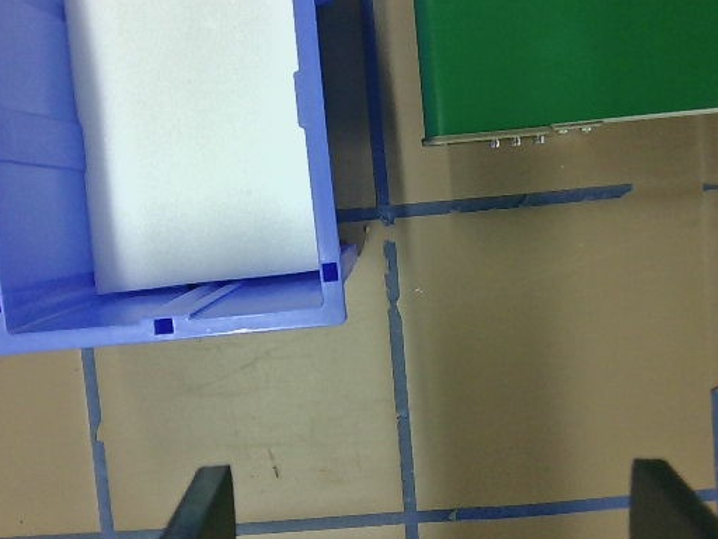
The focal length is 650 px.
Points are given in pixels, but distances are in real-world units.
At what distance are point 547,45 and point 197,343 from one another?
1.099ft

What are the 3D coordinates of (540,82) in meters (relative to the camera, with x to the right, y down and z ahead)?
(0.115, -0.119, 0.403)

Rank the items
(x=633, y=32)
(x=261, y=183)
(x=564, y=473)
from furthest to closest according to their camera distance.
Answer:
(x=564, y=473)
(x=261, y=183)
(x=633, y=32)

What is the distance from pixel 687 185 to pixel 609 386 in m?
0.162

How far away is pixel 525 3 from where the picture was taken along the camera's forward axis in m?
0.399

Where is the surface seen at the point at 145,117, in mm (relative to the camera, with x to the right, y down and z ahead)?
(-150, -107, 458)

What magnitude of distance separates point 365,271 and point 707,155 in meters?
0.268

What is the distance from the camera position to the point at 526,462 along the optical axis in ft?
1.660

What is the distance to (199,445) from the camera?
523 mm

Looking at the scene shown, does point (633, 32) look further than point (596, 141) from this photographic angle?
No

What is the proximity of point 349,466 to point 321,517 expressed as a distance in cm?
4.7

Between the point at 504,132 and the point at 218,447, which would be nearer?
the point at 504,132

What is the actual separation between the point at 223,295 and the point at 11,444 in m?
0.251

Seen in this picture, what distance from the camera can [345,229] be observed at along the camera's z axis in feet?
1.622

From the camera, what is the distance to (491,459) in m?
0.508

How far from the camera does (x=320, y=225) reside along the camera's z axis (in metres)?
0.360

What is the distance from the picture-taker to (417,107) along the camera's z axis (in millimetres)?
480

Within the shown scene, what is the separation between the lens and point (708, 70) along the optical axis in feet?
1.300

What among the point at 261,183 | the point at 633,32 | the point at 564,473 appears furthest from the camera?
the point at 564,473

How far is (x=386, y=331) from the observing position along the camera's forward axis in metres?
0.502

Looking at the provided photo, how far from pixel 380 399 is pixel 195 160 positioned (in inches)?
8.92

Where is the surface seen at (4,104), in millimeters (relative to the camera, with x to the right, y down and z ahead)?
(-210, -98, 388)
